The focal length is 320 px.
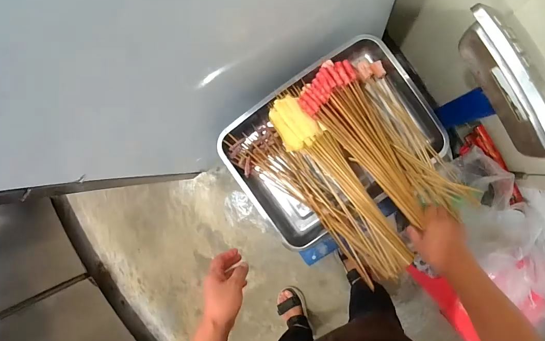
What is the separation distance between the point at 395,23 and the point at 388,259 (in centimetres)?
78.2

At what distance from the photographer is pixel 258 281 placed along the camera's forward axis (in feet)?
4.141

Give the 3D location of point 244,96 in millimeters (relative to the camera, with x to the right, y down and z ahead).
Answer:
(-71, -180, 763)

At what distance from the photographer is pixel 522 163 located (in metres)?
0.640

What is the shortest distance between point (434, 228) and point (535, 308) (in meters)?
0.565

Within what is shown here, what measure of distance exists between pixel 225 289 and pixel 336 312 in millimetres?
940

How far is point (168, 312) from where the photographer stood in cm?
126.2

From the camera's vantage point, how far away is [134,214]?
4.310 feet

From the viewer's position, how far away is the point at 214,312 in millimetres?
398

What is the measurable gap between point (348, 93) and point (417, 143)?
6.87 inches

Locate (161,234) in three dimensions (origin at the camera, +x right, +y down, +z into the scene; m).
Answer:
(-0.487, 0.261, 1.300)

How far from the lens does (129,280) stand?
4.256 ft

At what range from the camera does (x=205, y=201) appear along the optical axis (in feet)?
4.100

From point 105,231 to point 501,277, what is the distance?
61.20 inches

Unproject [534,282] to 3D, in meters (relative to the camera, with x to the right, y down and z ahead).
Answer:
(0.661, 0.276, 0.572)

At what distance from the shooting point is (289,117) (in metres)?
0.570

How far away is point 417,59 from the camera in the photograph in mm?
918
